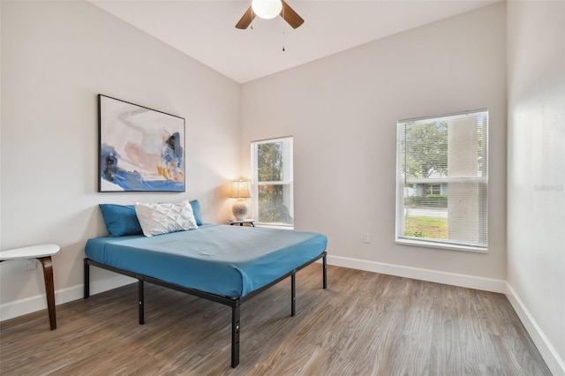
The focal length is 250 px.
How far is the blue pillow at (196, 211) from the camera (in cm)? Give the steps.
Edges: (193, 199), (201, 225)
True size ~ 38.4 cm
Size in pixels = sqrt((201 - 193)**2 + (225 - 199)**2) = 27 px
Depth = focal length * true size / size in pixels = 250 * 38.4 / 27 = 355.6 cm
